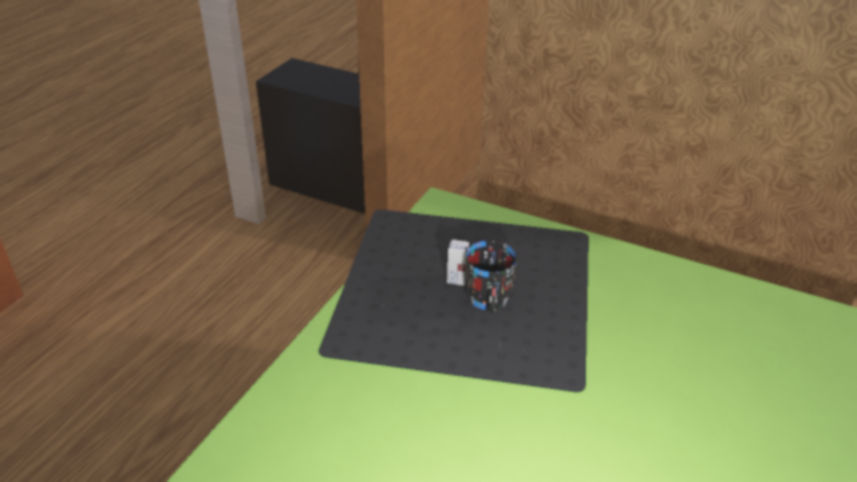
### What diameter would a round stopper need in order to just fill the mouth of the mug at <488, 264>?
about 7.3 cm

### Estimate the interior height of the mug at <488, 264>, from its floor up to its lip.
about 7.5 cm

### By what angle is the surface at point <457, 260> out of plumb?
about 0°

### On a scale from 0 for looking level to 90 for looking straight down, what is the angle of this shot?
about 37°

